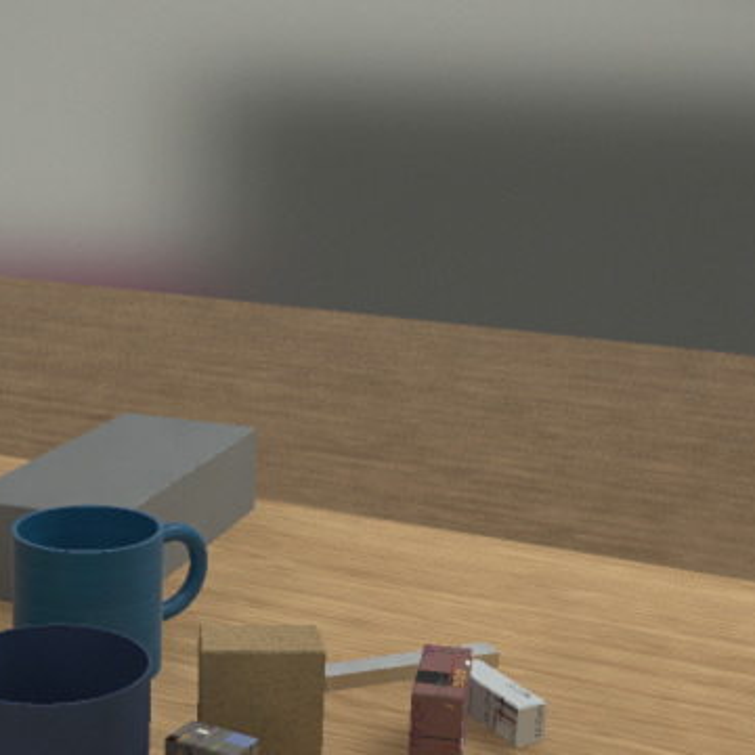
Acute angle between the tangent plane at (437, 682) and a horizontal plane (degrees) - 0°
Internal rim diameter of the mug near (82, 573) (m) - 0.07 metres
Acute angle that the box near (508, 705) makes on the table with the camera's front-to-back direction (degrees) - 32°
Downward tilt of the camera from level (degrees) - 12°
